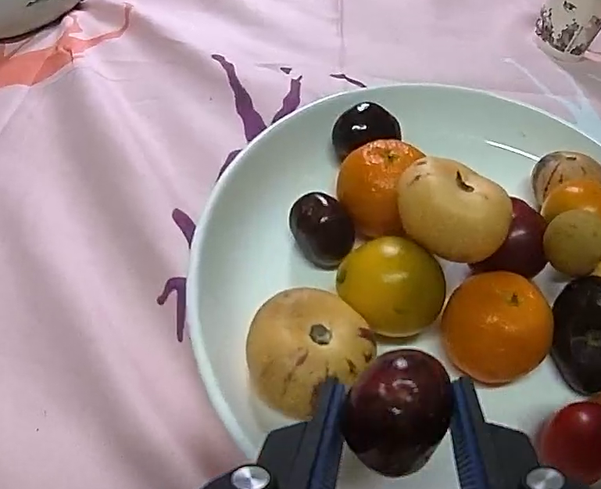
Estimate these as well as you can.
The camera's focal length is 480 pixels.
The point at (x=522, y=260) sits 19 centimeters from the camera.
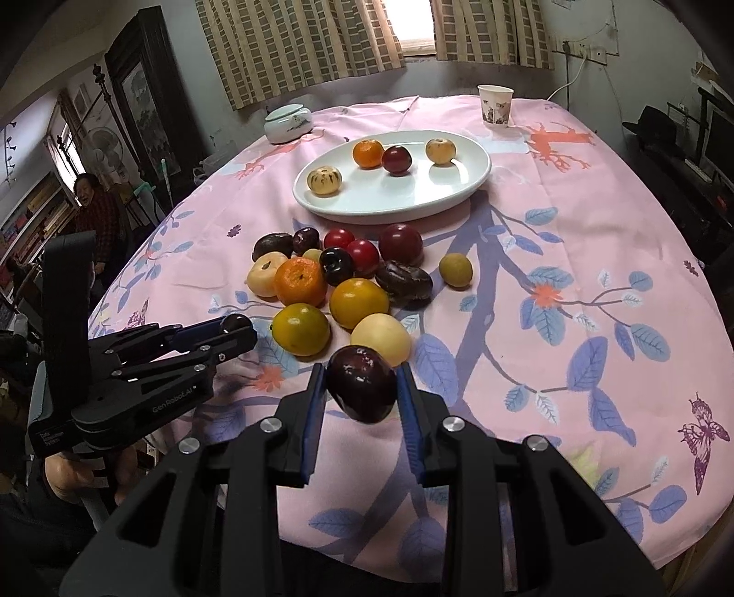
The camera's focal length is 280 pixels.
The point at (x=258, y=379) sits 20 centimeters from the camera.
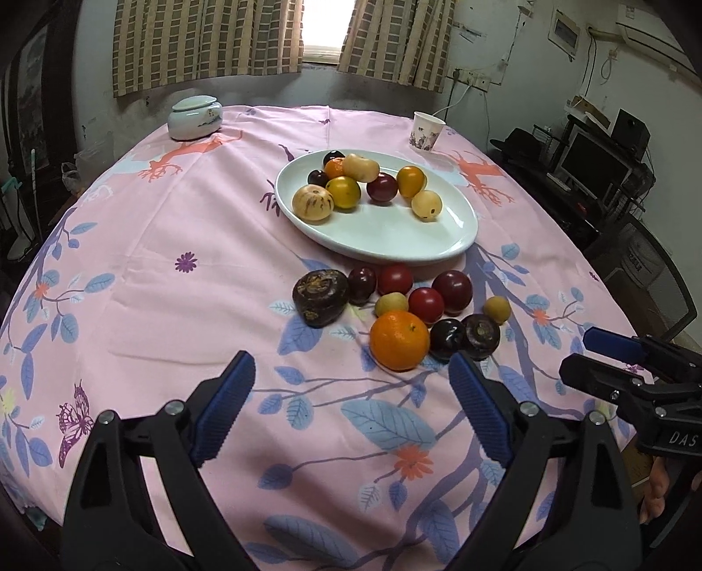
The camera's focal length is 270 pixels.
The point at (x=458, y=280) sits 23 centimeters from the camera.
